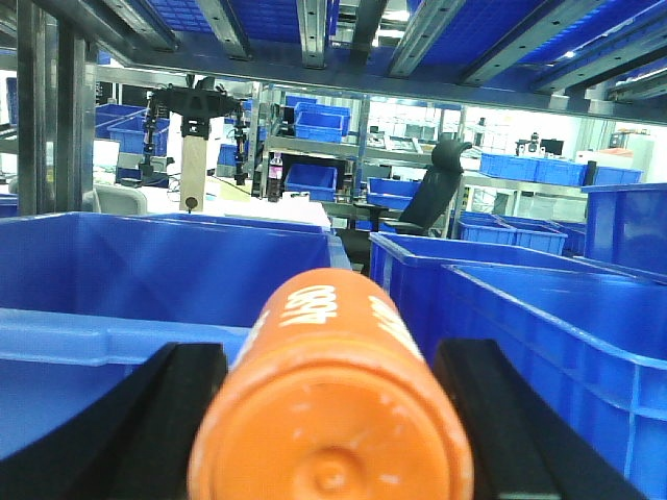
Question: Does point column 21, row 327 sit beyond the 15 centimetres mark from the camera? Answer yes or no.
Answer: yes

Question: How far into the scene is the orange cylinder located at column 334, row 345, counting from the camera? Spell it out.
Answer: nine centimetres

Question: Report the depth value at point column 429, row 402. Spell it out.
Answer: eight centimetres

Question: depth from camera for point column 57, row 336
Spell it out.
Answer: twenty-two centimetres

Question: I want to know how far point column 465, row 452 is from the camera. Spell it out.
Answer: eight centimetres

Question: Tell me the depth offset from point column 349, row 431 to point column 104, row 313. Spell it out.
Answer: fifty-nine centimetres

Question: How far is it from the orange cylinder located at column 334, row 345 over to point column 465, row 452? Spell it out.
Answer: three centimetres

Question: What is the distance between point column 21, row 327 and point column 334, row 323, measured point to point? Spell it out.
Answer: seventeen centimetres

